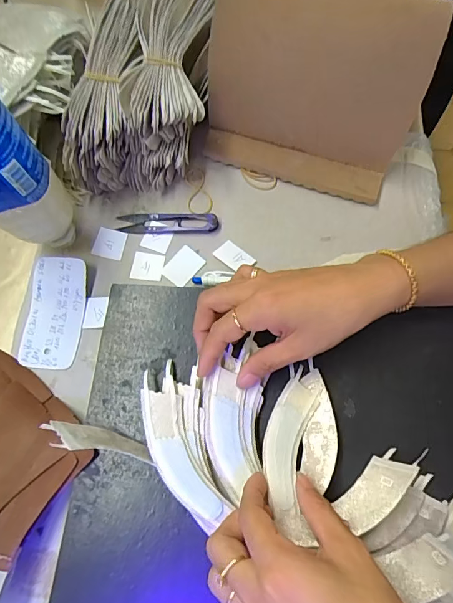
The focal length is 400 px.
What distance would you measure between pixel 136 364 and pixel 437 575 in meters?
0.245

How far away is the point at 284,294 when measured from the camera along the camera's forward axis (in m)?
0.273

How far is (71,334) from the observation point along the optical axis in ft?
1.198

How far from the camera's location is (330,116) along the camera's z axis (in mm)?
371

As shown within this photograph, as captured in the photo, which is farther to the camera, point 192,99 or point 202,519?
point 192,99

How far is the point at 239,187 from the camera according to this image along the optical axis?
0.411m

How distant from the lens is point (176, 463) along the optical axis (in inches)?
11.07

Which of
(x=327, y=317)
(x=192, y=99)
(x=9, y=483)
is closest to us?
(x=327, y=317)

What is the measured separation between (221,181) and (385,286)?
8.50 inches

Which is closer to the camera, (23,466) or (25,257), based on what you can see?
(23,466)

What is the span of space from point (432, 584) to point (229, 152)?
383 mm

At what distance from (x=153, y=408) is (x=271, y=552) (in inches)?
5.18

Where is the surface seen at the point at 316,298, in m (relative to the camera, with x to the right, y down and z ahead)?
(0.061, -0.002, 0.270)

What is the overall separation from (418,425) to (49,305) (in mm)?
334

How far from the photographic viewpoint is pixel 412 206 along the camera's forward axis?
38.9 centimetres

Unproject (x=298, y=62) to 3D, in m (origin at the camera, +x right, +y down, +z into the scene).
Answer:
(0.061, -0.202, 0.335)

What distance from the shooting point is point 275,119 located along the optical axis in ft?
1.271

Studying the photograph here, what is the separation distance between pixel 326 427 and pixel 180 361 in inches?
4.96

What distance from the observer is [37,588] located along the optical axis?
11.91 inches

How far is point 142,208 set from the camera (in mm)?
406

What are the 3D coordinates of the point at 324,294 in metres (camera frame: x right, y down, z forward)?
(0.067, -0.005, 0.270)

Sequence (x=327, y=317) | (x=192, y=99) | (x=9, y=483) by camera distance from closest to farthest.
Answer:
(x=327, y=317), (x=9, y=483), (x=192, y=99)

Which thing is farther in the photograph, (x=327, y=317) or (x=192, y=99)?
(x=192, y=99)
